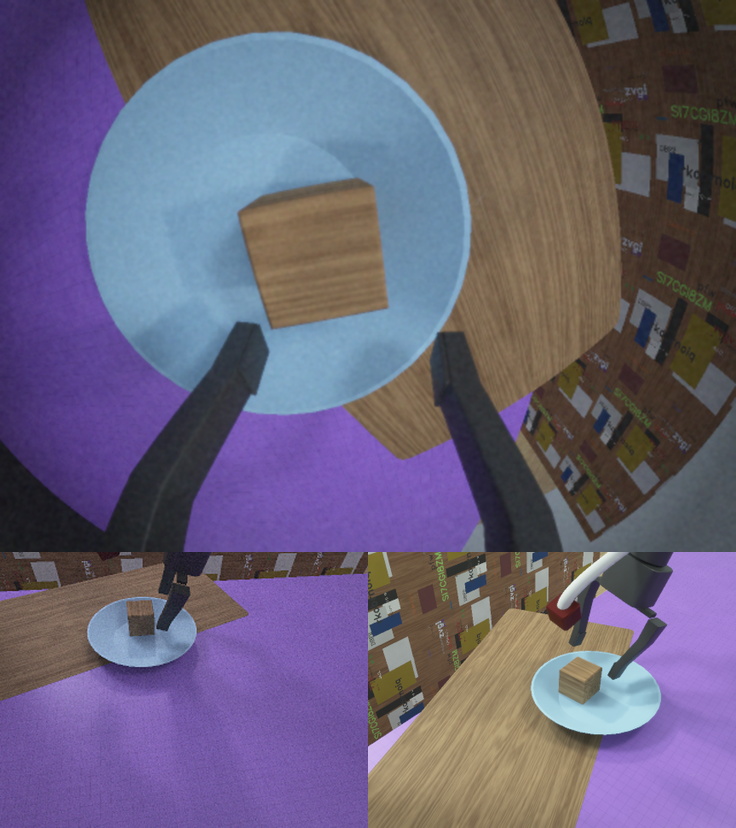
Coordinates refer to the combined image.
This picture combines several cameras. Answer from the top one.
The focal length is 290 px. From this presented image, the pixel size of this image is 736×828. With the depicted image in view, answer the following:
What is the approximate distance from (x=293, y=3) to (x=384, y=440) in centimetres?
27.1

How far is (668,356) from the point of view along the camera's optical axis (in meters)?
0.287

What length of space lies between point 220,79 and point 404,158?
0.079m

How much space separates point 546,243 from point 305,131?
0.475ft

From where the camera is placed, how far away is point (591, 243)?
0.520 ft

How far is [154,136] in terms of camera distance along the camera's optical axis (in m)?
0.087

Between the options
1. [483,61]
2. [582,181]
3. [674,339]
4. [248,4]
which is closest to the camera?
[248,4]

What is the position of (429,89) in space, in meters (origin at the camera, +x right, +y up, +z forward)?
(0.027, 0.083, 0.111)

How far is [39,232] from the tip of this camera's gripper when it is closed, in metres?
0.202

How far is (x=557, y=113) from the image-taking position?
121mm

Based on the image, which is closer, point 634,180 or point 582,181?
point 582,181

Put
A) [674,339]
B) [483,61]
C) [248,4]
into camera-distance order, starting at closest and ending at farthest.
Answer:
[248,4], [483,61], [674,339]

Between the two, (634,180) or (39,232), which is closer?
(39,232)

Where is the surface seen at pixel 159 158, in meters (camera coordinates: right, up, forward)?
(-0.088, 0.049, 0.094)

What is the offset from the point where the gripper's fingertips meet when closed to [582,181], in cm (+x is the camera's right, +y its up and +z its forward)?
(14.0, 8.4, 3.0)

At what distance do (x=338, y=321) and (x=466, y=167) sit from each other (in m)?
0.098

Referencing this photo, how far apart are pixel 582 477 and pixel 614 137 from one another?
30.67 inches

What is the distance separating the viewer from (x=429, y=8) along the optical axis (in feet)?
0.308

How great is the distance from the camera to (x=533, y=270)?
15.8 centimetres

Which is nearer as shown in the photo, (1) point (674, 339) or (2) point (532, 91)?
(2) point (532, 91)

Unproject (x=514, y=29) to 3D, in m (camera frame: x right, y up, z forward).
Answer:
(0.076, 0.128, 0.100)

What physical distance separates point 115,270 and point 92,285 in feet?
0.157

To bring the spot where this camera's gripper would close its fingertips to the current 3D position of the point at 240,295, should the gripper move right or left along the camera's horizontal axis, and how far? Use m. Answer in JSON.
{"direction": "left", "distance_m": 0.053}

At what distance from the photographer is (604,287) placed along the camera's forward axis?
0.178 meters

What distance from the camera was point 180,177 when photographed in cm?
10.5

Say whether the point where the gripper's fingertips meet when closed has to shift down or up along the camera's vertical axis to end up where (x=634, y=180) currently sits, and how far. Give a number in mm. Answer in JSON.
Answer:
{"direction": "up", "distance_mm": 181}

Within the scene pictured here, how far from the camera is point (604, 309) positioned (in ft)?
0.615
